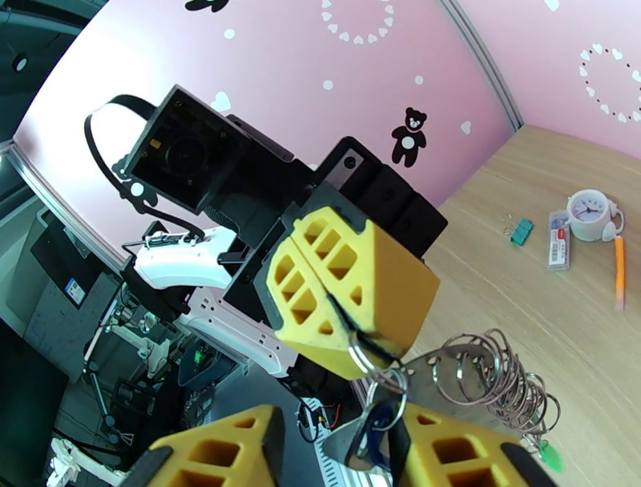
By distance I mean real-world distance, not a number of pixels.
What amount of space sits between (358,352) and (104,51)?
851 mm

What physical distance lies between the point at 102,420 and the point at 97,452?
0.651 m

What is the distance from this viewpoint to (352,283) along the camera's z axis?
0.095m

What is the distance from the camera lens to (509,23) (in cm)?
53.2

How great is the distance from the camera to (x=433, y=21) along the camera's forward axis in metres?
0.679

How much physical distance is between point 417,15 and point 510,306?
0.717 meters

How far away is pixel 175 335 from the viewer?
52.03 inches

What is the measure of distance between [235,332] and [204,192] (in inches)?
14.83

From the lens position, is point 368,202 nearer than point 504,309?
Yes

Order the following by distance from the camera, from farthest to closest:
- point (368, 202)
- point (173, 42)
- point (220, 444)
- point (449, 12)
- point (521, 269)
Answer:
point (449, 12), point (173, 42), point (521, 269), point (368, 202), point (220, 444)

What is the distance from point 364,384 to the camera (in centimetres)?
59.3

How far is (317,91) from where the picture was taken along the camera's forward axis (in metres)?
0.708

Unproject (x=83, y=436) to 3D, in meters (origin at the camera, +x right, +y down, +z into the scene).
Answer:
(-2.564, 1.897, 2.235)

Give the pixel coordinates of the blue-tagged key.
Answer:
(370, 424)

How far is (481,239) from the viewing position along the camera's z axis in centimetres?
63.3

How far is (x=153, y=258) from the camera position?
0.361 metres

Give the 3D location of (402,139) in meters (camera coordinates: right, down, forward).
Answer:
(0.173, -0.279, 0.791)
